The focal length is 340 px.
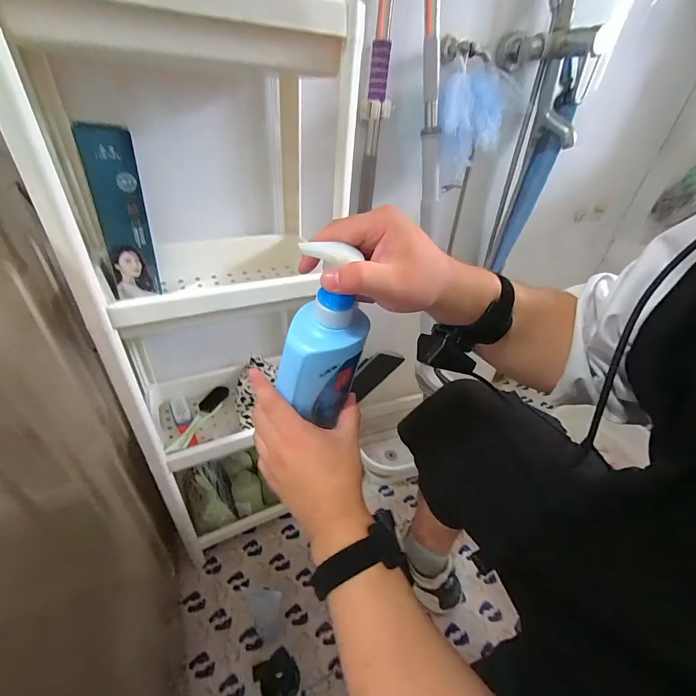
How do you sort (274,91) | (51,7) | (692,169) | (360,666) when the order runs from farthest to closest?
(692,169) → (274,91) → (51,7) → (360,666)

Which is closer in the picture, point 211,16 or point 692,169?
point 211,16

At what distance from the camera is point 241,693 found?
0.613 metres

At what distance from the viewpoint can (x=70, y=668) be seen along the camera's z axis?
1.899 ft

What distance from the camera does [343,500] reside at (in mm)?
296

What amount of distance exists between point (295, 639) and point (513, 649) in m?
0.450

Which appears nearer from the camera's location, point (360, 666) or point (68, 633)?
point (360, 666)

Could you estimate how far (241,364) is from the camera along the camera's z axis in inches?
31.60

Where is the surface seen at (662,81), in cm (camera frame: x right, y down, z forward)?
(91.4, -77.4, 105.1)

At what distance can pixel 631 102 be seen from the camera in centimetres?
108.9

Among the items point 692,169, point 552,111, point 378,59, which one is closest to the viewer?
point 378,59

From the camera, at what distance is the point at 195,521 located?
75.0 centimetres

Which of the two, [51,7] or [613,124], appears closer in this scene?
[51,7]

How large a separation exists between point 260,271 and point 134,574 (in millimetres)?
737

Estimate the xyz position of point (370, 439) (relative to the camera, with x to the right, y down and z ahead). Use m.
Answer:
(0.068, 0.299, 1.099)

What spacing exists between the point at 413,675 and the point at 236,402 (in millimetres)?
630

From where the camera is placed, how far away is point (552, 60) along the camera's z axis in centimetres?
71.7

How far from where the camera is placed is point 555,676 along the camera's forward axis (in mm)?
433

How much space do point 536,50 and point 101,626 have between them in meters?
1.442

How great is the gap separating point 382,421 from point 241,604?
620 millimetres

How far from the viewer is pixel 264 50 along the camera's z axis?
1.196 feet

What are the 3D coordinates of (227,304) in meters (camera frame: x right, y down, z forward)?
(-0.171, -0.060, 0.476)

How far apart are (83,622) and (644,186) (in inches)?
75.20
